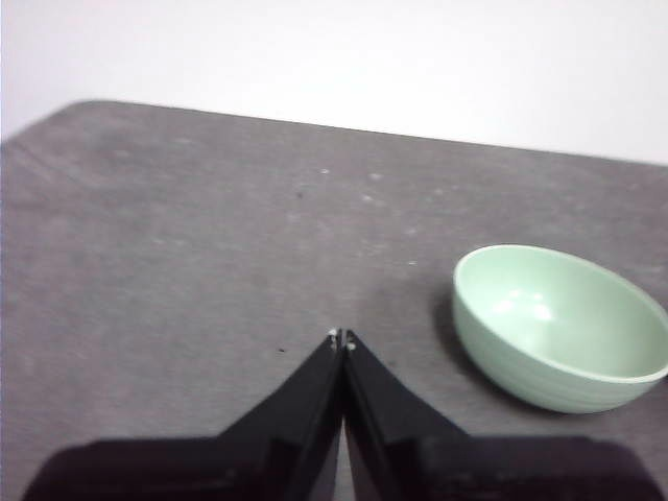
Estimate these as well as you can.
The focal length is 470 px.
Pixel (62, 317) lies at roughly 31.1 cm from the camera.
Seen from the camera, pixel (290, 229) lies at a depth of 45.7 cm.
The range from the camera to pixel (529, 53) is 72.4 cm.
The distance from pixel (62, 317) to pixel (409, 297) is 24.9 cm.
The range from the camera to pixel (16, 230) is 39.2 cm.
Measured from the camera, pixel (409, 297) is 38.6 cm away.
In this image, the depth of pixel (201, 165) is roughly 56.1 cm.
